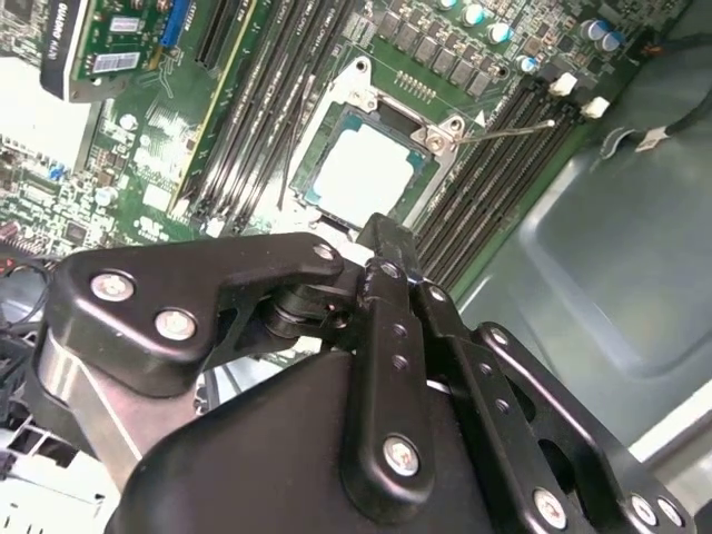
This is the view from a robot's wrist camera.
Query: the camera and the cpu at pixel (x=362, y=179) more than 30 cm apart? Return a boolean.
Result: False
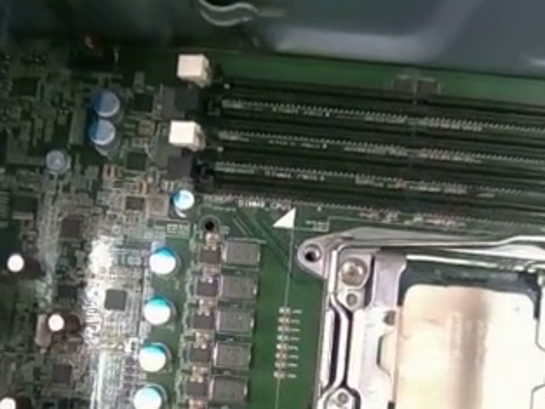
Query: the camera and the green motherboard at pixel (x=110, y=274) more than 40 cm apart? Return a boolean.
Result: False
